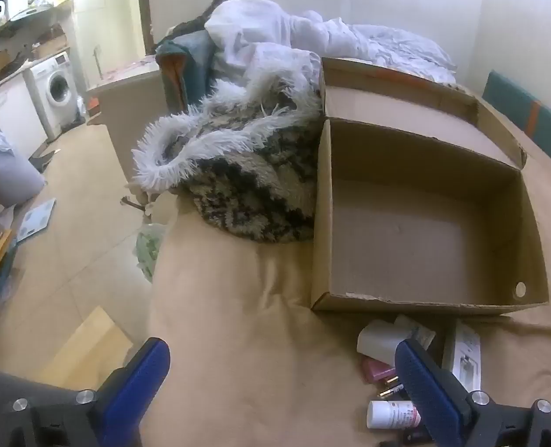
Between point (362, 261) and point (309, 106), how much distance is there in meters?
0.209

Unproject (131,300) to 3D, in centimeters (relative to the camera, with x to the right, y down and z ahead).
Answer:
(-48.1, 24.1, 77.7)

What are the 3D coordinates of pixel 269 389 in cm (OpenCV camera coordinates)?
(-0.6, 15.0, 21.1)

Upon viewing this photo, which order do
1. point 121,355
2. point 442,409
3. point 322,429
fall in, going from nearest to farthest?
point 442,409
point 322,429
point 121,355

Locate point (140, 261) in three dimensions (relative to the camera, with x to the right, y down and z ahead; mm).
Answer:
(-402, 103, 726)

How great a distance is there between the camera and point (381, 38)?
50.14 inches

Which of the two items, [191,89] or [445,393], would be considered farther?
[191,89]

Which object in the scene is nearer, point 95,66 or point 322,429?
point 322,429

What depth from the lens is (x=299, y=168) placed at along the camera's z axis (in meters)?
0.325

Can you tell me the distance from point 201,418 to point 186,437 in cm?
2.4

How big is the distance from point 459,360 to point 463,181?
23.7cm

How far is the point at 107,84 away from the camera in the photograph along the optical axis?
0.660 meters

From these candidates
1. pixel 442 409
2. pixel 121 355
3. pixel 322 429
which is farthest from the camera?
pixel 121 355

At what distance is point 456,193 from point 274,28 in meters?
0.578

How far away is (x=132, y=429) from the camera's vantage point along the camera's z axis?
0.057 metres

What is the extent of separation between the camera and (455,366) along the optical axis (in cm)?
18.3

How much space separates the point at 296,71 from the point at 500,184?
0.328 m

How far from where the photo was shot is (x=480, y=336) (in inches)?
9.44

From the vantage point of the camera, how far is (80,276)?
831mm

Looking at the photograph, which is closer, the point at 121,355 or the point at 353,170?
the point at 353,170

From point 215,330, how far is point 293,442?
13.5 centimetres

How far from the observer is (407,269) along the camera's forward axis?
29.8 centimetres

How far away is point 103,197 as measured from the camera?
1.158 m
